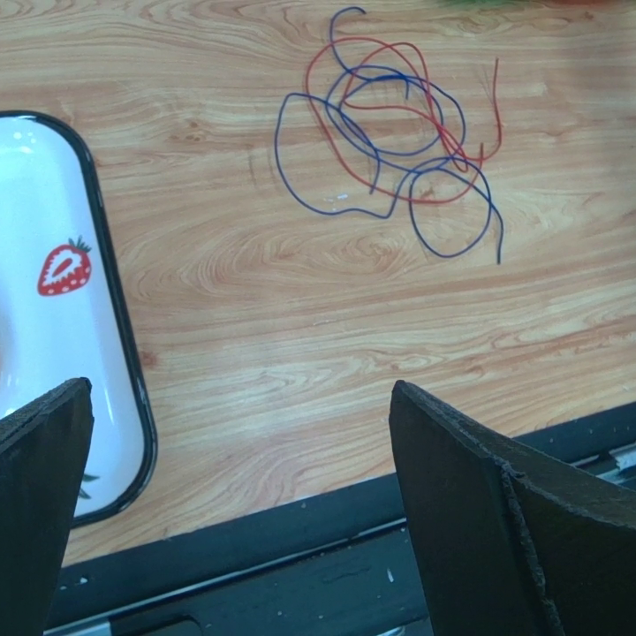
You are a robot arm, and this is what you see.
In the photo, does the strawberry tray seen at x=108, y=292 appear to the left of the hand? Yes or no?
yes
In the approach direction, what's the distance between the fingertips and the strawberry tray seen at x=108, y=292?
6.9 inches.
